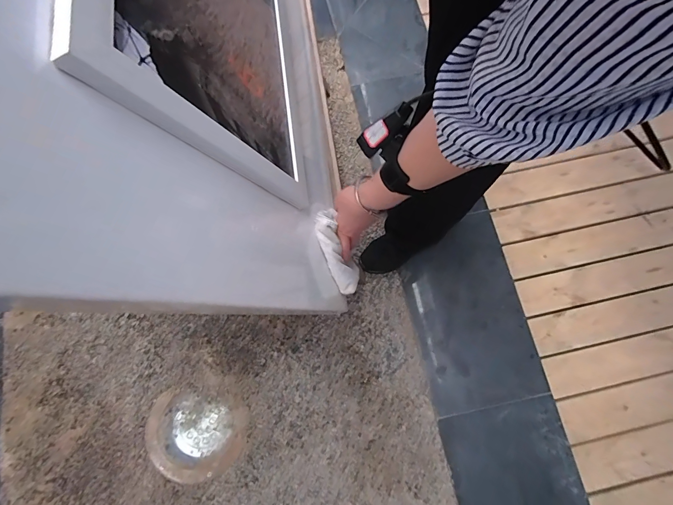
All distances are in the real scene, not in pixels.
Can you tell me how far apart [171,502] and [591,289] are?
4.043 ft

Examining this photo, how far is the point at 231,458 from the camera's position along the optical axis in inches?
32.55

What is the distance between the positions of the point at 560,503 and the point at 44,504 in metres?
1.231

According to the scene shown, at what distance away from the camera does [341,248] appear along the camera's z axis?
21.27 inches

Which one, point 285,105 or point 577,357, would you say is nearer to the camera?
point 285,105

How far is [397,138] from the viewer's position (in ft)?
1.273

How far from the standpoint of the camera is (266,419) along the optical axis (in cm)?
85.0

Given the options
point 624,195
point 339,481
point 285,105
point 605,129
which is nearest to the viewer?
point 605,129

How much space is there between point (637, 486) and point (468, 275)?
653 millimetres

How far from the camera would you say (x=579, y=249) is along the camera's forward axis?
0.996 m

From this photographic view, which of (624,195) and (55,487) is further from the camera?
(624,195)

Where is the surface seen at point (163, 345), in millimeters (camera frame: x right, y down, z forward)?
(-456, 245, 897)

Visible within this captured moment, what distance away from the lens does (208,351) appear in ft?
2.894

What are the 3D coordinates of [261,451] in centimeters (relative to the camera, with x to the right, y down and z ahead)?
(-18.4, 48.7, 83.2)

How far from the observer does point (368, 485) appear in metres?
0.814

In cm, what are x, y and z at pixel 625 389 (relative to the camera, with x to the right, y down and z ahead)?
(75.4, 35.8, 88.9)

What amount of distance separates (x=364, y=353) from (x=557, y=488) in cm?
53.0

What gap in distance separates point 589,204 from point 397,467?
0.927 metres

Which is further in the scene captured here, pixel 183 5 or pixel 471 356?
pixel 471 356

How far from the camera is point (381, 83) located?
43.37 inches

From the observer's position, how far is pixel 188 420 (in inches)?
33.73

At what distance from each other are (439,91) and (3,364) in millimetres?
1228

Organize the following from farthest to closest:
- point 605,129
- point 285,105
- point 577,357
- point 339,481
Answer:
point 577,357, point 339,481, point 285,105, point 605,129
